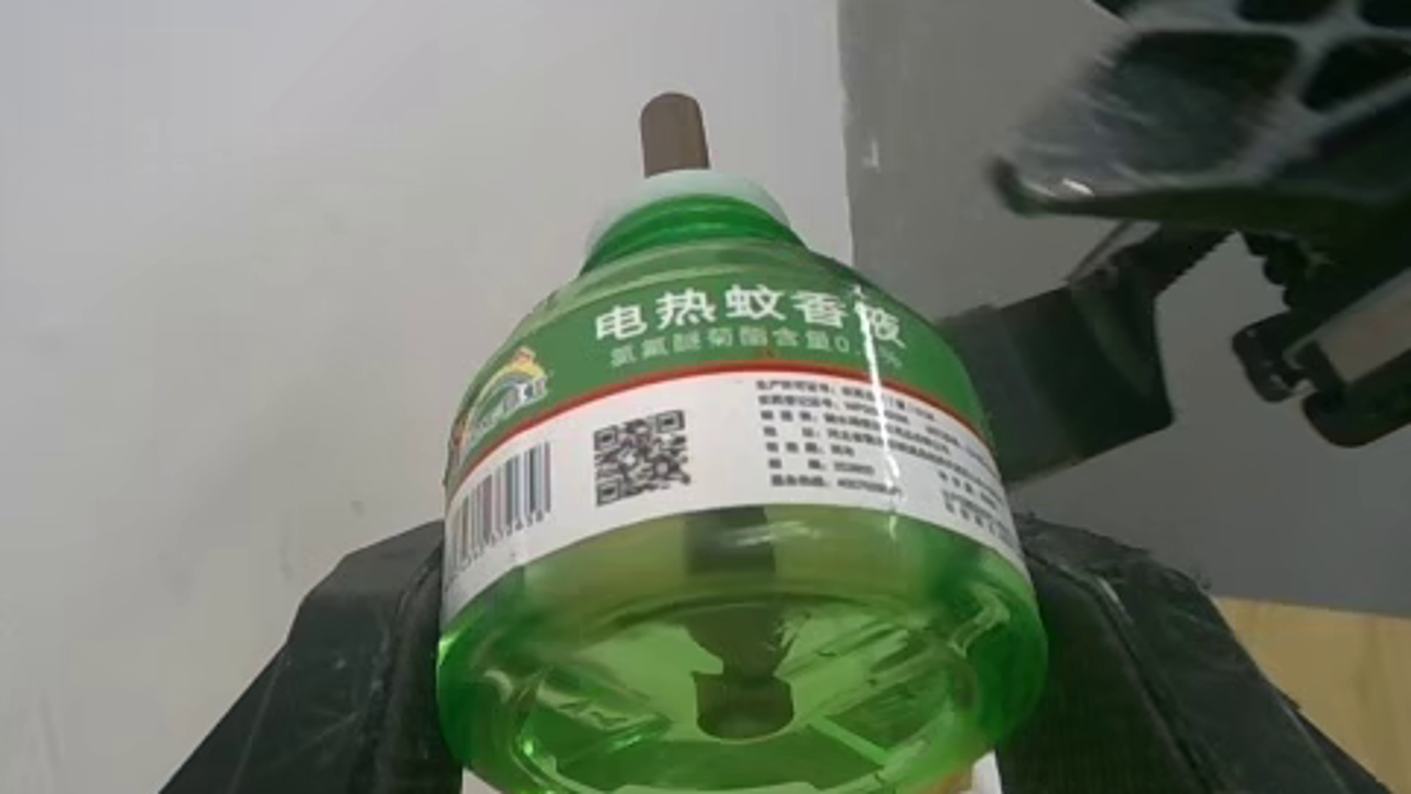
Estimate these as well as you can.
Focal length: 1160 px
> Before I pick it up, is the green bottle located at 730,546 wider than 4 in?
no
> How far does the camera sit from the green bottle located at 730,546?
~66 mm
